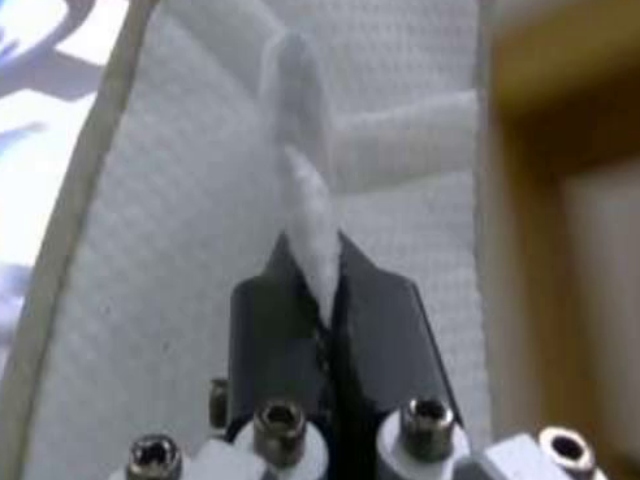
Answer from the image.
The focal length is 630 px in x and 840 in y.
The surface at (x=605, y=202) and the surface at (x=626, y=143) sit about 321 millimetres from each other.
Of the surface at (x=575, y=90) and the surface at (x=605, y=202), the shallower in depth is the surface at (x=575, y=90).
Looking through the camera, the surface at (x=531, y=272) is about 1125 millimetres away.
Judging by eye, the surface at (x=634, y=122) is 1138 millimetres from the camera.
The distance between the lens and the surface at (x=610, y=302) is 1507 millimetres.
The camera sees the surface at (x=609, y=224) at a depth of 1504 millimetres.
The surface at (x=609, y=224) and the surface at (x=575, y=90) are 541 millimetres apart.
